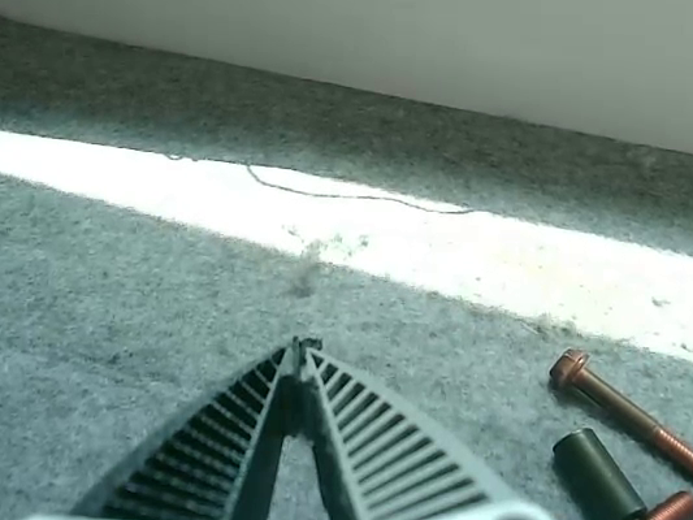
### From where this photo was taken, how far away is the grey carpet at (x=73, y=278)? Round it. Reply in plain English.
From the lens, the grey carpet at (x=73, y=278) is about 29 cm away.

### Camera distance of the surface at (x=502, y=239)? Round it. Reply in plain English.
Measured from the camera, the surface at (x=502, y=239) is 34 cm away.

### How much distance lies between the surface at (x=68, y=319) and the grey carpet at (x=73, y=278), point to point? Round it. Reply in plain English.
In the real scene, the surface at (x=68, y=319) and the grey carpet at (x=73, y=278) are separated by 3 cm, point to point.

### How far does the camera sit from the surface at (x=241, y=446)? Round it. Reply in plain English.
Seen from the camera, the surface at (x=241, y=446) lies at a depth of 10 cm.

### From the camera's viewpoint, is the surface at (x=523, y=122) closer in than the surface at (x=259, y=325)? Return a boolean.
false

